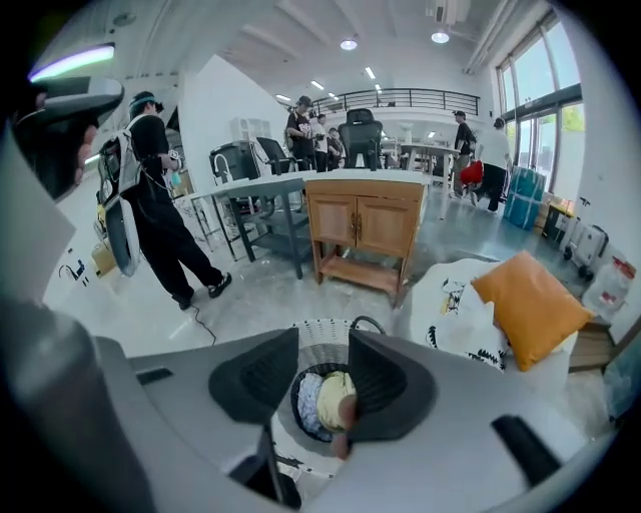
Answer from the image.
Question: 4m — is the spot at column 232, row 244 closer than that to the camera?
Answer: yes

Question: Which object has the greater depth, the spot at column 218, row 162 or the spot at column 358, row 165?
Answer: the spot at column 358, row 165

Question: How far into the scene is the spot at column 326, row 215, counting from the camera?
Answer: about 0.81m

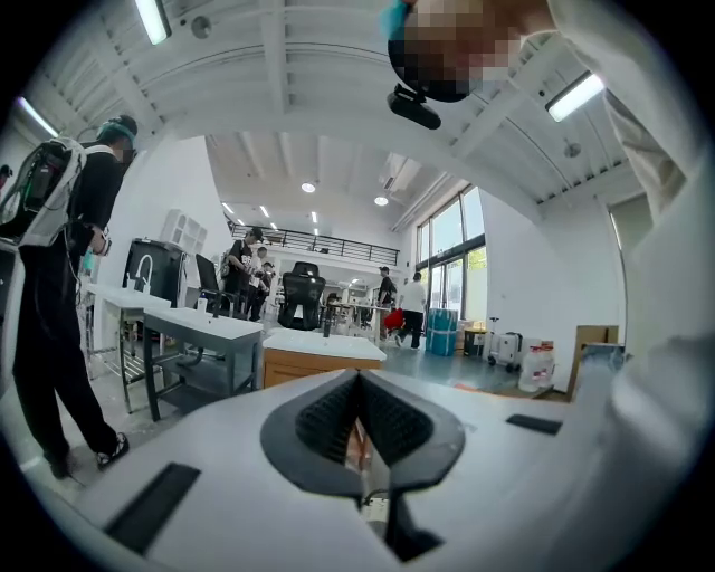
Question: 3m — is the spot at column 422, row 192 closer than that to the camera?
Answer: no

Question: Which object has the greater depth, the spot at column 289, row 314 or the spot at column 499, row 279?
Answer: the spot at column 499, row 279

Question: How far into the scene is the spot at column 246, row 202, counting from the camera?
Answer: about 5.73m

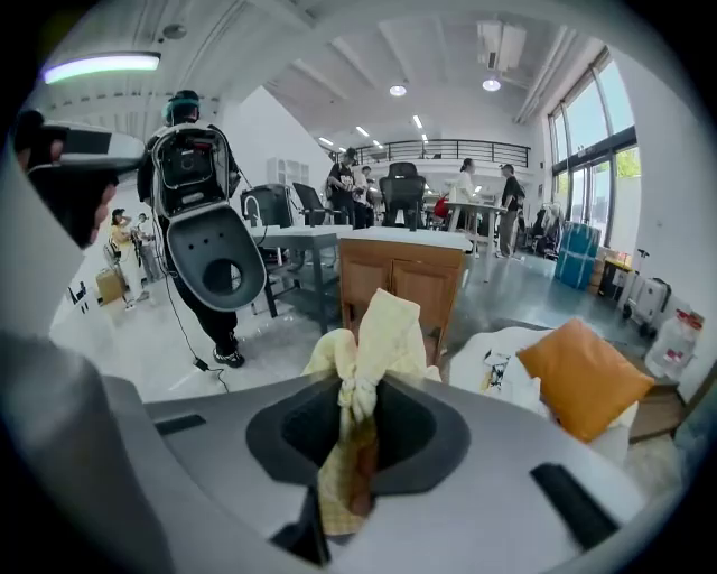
Question: 1m — is the spot at column 272, row 317 closer than that to the camera?
Answer: no

Question: Which object has the greater depth, the spot at column 422, row 293 or the spot at column 350, row 177?
Answer: the spot at column 350, row 177

Question: How far into the scene is the spot at column 289, row 188, counting from the camera?
Answer: about 2.09m

